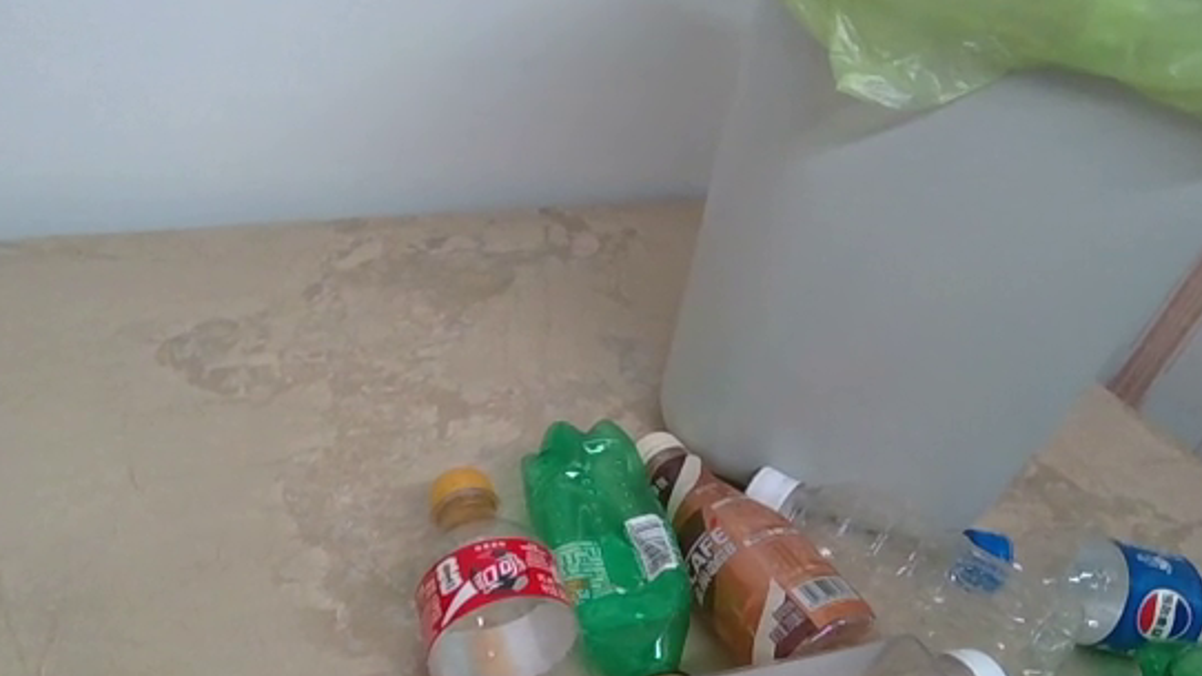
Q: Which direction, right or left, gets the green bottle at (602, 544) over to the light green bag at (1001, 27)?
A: right
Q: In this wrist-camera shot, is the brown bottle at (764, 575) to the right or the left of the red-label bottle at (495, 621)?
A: right
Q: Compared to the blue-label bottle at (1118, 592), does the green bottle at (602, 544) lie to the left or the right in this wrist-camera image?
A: left
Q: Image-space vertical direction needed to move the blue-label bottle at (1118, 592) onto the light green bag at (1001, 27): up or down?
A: up
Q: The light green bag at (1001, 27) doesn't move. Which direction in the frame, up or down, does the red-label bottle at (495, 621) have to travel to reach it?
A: up
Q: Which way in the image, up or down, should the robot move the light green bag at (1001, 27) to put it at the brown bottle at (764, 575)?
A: down
